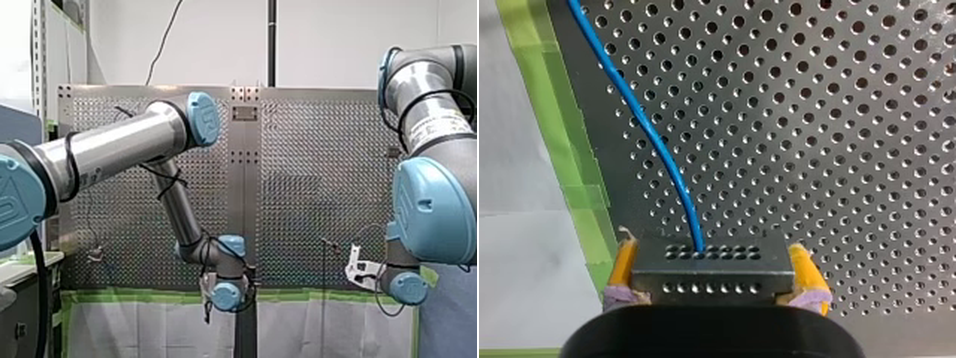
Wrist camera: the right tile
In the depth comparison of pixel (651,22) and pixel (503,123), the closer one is pixel (651,22).
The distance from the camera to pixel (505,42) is 35.7 centimetres.
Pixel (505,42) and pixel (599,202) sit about 15.5 centimetres from each other.
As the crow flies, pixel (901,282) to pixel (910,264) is 2.2 centimetres.
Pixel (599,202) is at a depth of 41.9 centimetres.
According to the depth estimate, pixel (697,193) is 40.0 centimetres from the camera.
